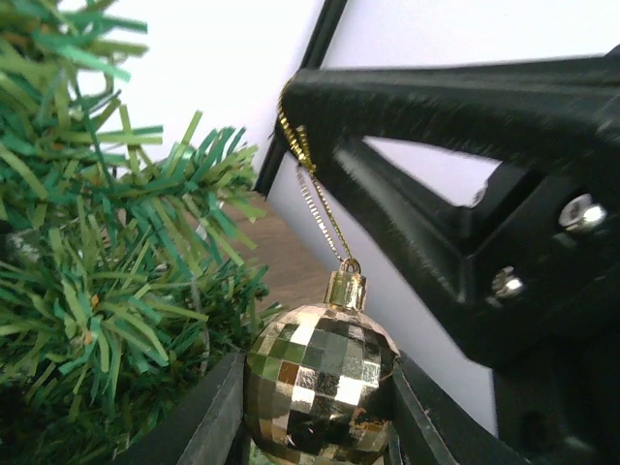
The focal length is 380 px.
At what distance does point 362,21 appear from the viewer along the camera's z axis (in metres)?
0.689

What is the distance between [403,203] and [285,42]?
72.3 centimetres

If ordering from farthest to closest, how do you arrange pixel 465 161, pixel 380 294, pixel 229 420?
pixel 380 294 > pixel 465 161 > pixel 229 420

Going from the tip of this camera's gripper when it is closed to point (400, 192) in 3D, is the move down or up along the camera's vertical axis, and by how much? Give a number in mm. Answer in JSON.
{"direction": "up", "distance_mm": 45}

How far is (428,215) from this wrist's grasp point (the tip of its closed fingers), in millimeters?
49

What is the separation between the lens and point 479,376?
2.035 feet

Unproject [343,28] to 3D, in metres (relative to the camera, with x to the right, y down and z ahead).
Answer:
(0.056, -0.396, 0.721)

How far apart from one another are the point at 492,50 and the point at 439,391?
602 millimetres

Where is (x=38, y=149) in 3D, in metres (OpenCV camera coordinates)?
(-0.052, -0.016, 0.071)

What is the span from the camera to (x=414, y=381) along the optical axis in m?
0.075

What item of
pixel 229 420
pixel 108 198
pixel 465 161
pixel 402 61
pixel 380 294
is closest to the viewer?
pixel 229 420

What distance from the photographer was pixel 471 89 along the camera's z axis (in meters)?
0.068

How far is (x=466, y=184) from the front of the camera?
0.597 meters

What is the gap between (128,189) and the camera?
8.8 cm

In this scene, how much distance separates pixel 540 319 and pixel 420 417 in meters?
0.035

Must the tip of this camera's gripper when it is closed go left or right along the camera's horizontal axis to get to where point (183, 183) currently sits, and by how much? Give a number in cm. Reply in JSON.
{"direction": "left", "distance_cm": 3.2}

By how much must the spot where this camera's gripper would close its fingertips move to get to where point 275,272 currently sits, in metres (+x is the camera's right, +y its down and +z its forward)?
(-0.070, 0.032, 0.590)

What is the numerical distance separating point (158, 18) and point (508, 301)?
2.096 ft

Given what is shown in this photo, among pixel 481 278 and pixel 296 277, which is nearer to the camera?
pixel 481 278

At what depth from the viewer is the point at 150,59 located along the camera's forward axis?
585 mm

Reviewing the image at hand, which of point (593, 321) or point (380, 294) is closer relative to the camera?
point (593, 321)

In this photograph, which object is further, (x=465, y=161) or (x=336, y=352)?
(x=465, y=161)

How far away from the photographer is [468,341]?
0.298 ft

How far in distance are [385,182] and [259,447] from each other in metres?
0.064

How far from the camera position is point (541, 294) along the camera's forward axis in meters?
0.076

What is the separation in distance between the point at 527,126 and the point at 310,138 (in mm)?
43

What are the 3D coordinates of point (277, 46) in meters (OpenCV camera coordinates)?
(-0.068, -0.356, 0.709)
